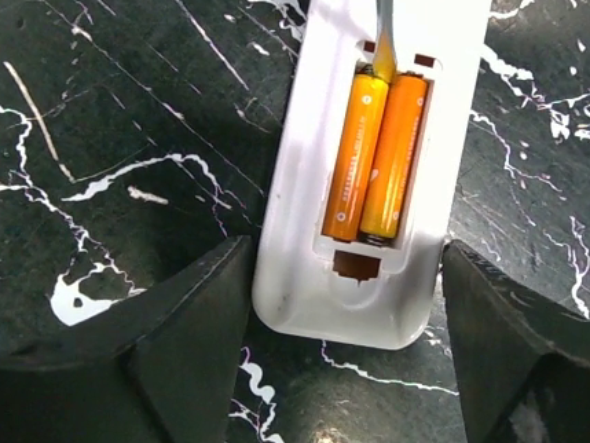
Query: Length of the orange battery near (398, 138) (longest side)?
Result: 1.7 inches
